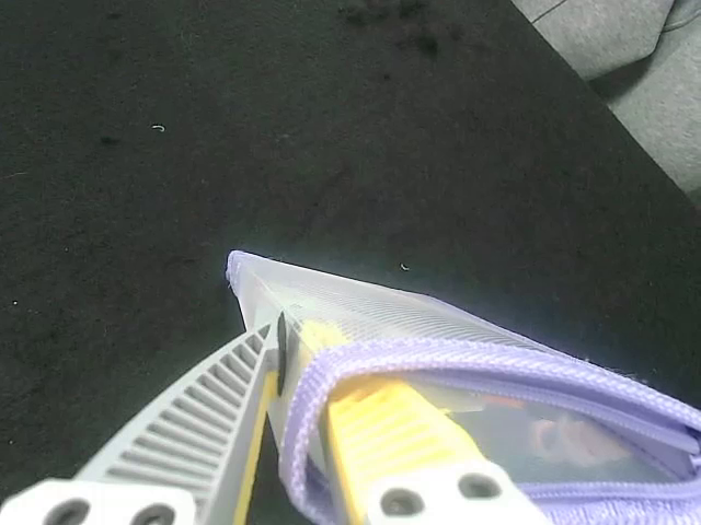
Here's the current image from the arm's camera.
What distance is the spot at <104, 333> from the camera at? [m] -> 0.289 m.
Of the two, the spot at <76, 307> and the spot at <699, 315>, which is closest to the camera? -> The spot at <76, 307>.
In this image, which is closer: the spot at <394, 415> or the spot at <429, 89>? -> The spot at <394, 415>.
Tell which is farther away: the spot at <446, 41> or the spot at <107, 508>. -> The spot at <446, 41>.
